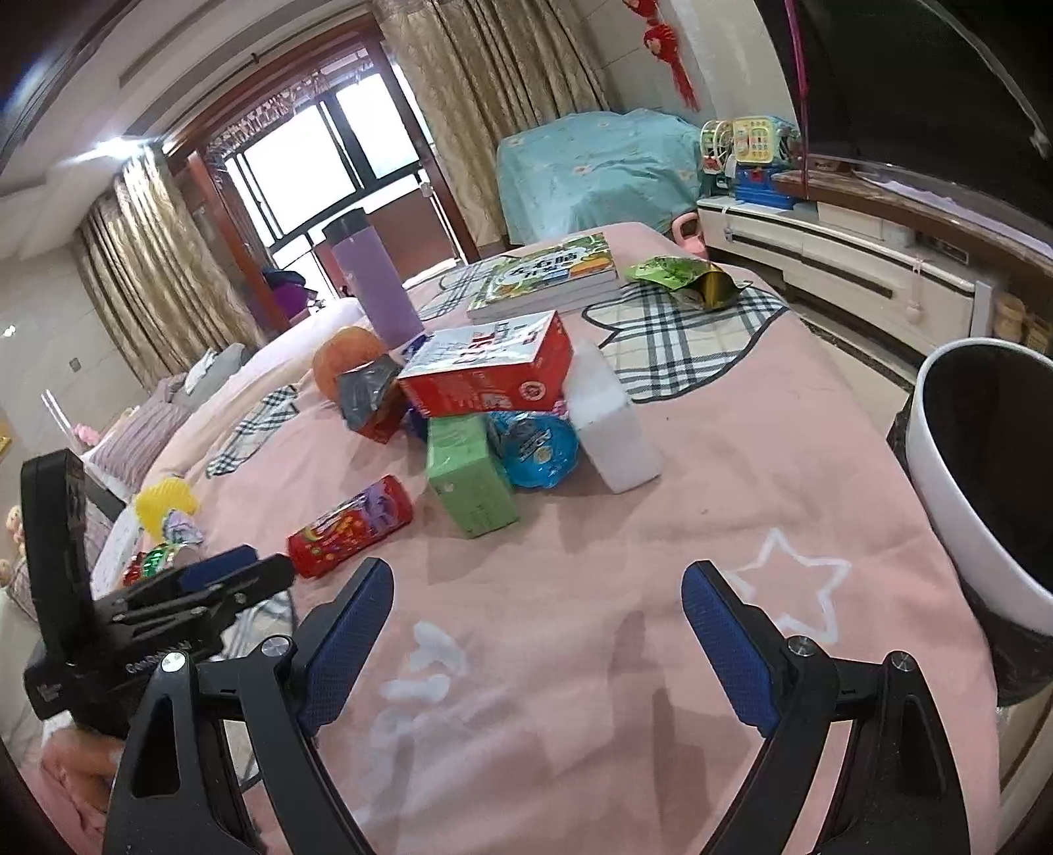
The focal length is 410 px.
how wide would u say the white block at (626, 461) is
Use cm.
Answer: 2.7 centimeters
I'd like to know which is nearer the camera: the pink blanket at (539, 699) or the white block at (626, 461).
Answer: The pink blanket is closer.
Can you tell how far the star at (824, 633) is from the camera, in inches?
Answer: I'd say 4.3 inches.
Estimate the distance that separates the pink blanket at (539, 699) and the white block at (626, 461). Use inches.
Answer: Somewhere around 4.5 inches.
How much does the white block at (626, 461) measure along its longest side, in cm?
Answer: close to 7.6 centimeters
